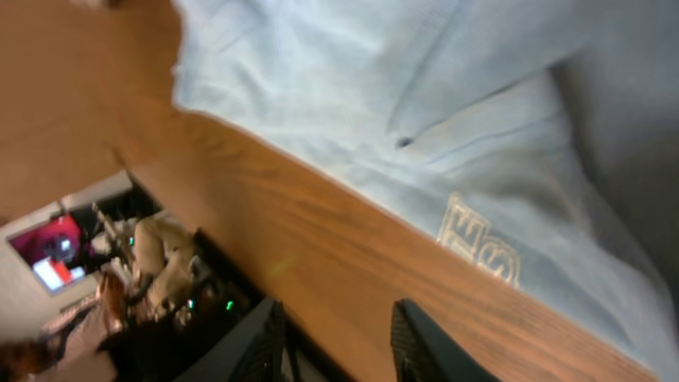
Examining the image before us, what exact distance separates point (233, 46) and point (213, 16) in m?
0.021

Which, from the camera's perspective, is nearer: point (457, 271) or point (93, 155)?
point (457, 271)

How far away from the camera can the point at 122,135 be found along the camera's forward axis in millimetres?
655

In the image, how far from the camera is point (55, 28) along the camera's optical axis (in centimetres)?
61.8

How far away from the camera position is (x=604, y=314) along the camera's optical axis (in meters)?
0.123

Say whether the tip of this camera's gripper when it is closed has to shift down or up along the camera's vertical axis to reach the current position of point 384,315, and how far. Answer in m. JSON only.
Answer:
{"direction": "down", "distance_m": 0.052}

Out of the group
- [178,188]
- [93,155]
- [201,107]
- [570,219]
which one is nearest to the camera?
[570,219]

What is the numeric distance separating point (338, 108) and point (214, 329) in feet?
1.065

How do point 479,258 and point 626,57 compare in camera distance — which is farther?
point 479,258

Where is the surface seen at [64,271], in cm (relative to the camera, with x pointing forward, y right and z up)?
(276.5, -221.0, -66.2)

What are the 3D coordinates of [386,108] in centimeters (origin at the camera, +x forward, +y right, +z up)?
(15.4, 2.2, 3.6)

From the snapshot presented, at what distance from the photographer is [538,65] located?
10.4 cm

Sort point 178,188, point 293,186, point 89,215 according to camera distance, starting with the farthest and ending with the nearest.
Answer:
point 89,215 > point 178,188 > point 293,186

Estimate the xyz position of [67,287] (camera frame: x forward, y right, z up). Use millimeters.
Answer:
(2872, -2269, -821)

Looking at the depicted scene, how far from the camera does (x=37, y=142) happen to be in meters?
0.690

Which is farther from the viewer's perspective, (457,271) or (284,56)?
(284,56)

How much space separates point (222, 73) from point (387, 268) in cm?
17.1

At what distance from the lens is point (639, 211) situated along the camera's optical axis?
102 millimetres

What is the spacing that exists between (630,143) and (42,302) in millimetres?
3831

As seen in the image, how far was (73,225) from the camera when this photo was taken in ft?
8.962

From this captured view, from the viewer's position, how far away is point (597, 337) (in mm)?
129

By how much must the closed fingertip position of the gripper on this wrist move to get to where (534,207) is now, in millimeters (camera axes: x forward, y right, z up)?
(30, 72, 28)

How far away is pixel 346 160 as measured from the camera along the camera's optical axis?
191 mm

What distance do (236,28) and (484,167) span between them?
0.532 ft

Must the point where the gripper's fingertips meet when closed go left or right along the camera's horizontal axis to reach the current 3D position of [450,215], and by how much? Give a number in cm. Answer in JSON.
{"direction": "right", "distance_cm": 5.1}

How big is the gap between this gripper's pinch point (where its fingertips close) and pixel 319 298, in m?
0.220

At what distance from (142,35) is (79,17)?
26.3cm
